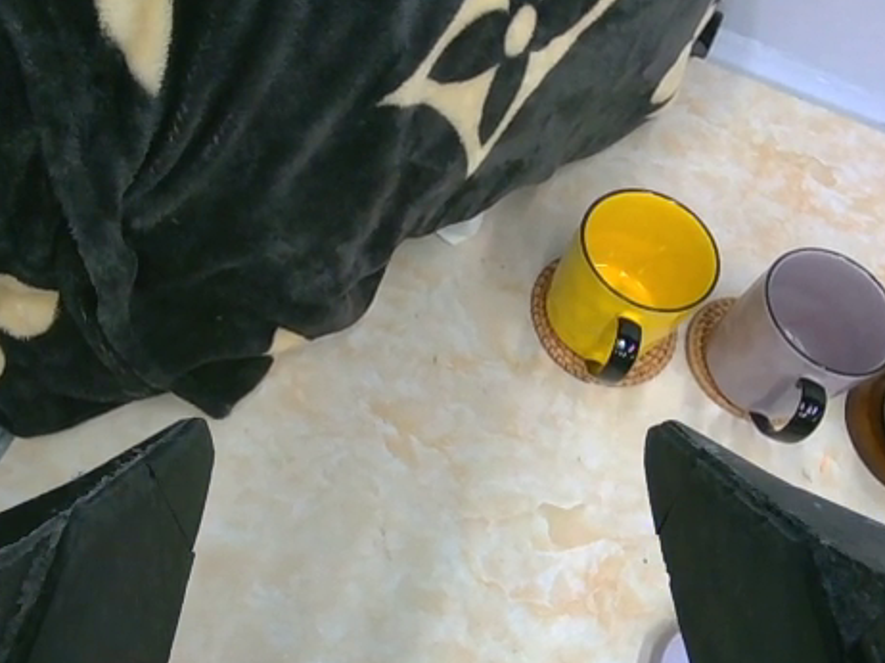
Tell me the along-axis distance from the gripper's tips to the yellow cup seen at <638, 267>. (Unit: millimeters) A rough figure will do. Reply in plain English.
Answer:
The yellow cup seen at <638, 267>: 295 mm.
How far do I need to slide sideways to line up with the woven coaster seen at <575, 363>? (Unit: millimeters) A rough figure will do. Reply in plain English.
Answer:
Roughly 98 mm right.
Give the straight-line distance between the mauve cup seen at <813, 328> and the tool tip. (Unit: millimeters) A rough figure will do. Reply in plain English.
Answer:
The gap is 447 mm.
What's the forward offset of the woven coaster seen at <575, 363> from the fingertips along the tool axis? (Unit: millimeters) A rough figure will do. Reply in plain English.
Answer:
Roughly 235 mm.
Tell me the sideways offset of the yellow cup seen at <638, 267> relative to the end effector. (Unit: millimeters) A rough figure will do. Reply in plain English.
Answer:
It comes to 144 mm right.
